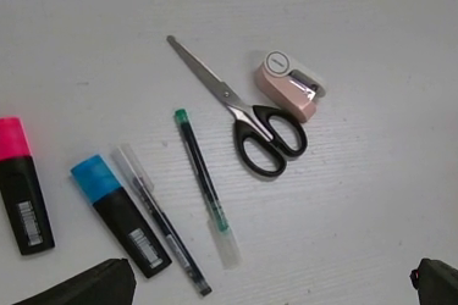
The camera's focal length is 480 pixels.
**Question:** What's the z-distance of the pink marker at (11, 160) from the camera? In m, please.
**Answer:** 0.352 metres.

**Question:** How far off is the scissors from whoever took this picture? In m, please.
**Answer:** 0.426 metres.

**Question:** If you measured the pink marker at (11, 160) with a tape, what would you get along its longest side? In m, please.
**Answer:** Approximately 0.104 metres.

